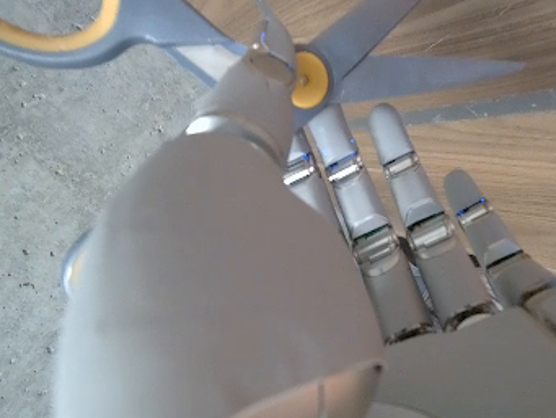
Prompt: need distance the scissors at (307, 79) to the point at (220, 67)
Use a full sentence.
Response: The distance of the scissors at (307, 79) from the point at (220, 67) is about 28mm.

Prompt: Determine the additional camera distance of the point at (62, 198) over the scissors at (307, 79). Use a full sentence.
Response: The camera's distance to the point at (62, 198) is greater than its distance to the scissors at (307, 79) by 446mm.

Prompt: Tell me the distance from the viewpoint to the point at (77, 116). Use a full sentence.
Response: From the lens, the point at (77, 116) is about 574mm away.

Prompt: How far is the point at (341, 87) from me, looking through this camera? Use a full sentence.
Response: The point at (341, 87) appears at a camera distance of 132mm.

